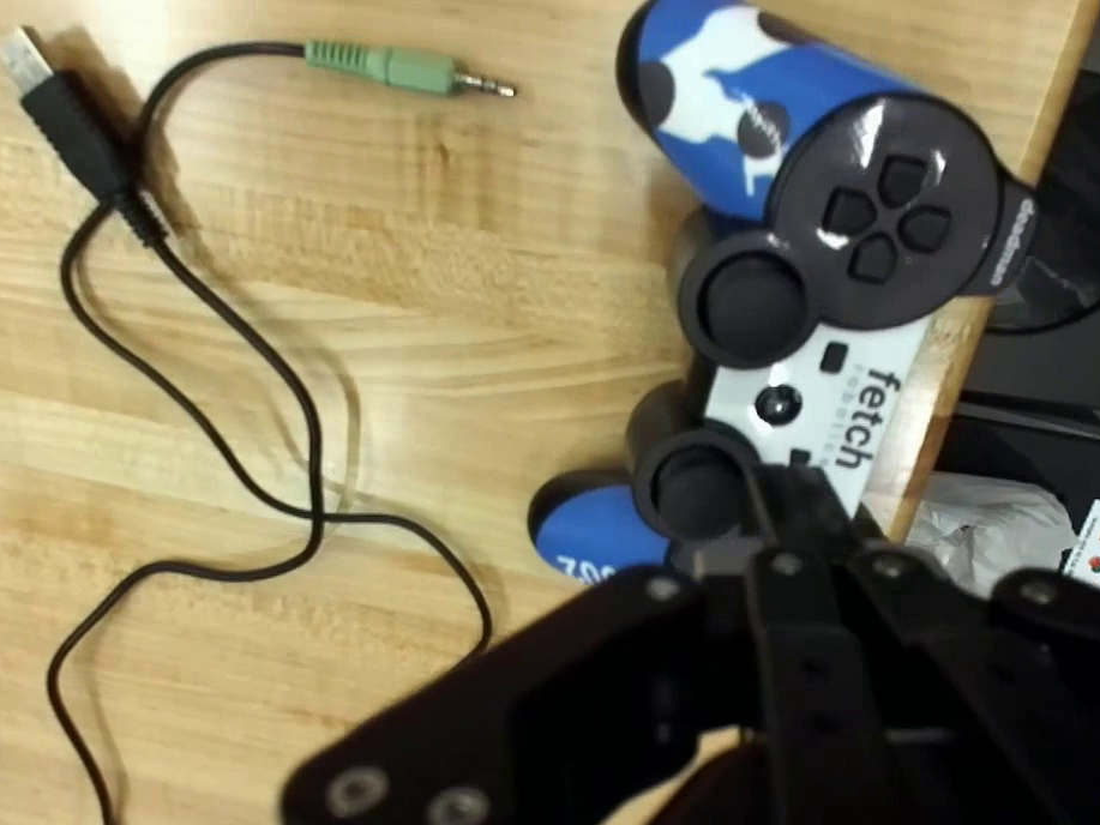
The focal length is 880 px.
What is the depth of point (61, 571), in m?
0.303
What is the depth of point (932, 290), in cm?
18.2
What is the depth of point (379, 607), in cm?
29.1
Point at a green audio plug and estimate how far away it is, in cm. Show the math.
Location: (412, 72)
Edges: (302, 52), (514, 87)
Span in pixels = sqrt((514 - 302)**2 + (87 - 52)**2) = 215 px
Actual span ~ 5.1 cm
Distance = focal length * actual span / span in pixels = 880 * 5.1 / 215 = 20.9 cm
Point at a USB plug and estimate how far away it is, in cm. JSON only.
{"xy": [85, 144], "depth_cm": 22.3}
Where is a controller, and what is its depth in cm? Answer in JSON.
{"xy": [787, 402], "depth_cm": 20.2}
